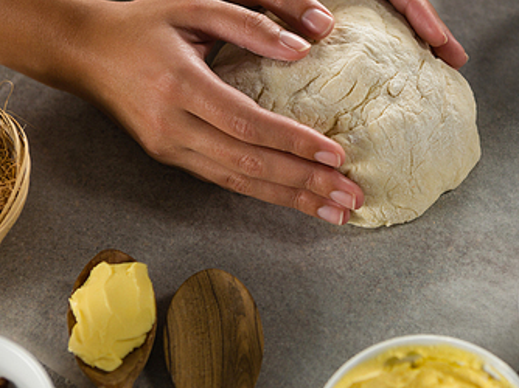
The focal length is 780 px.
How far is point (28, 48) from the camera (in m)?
0.434
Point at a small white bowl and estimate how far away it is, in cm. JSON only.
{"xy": [429, 342], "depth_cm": 37.1}
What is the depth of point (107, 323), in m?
0.386
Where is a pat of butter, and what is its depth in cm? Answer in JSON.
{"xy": [112, 314], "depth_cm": 38.7}
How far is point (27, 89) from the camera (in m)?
0.505
